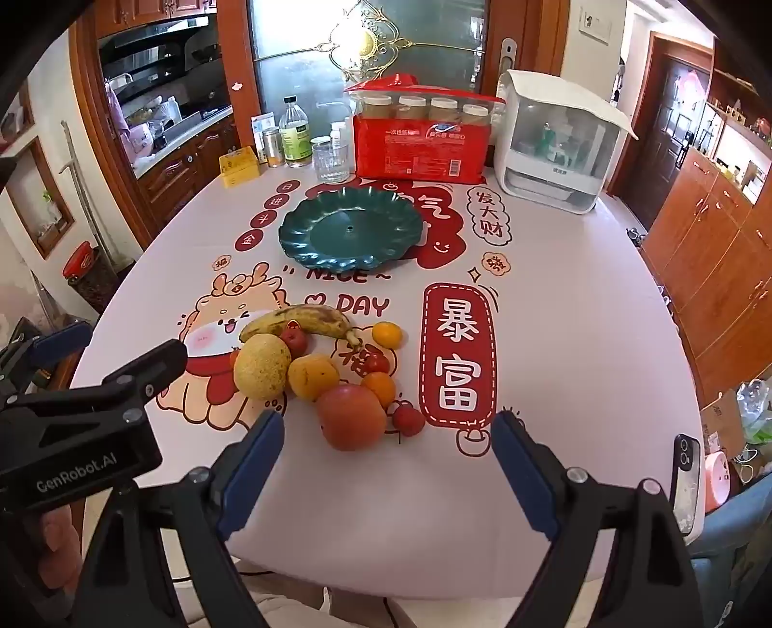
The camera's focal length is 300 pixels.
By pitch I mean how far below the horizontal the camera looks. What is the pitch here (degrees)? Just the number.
53
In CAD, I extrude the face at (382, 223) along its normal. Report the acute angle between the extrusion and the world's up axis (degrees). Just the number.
4
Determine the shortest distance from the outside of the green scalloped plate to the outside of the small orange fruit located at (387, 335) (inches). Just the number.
4.1
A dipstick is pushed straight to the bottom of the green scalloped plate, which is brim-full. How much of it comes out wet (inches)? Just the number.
0.7
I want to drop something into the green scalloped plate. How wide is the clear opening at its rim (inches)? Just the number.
8.4
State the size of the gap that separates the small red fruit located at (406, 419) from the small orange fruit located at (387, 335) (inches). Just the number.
3.0
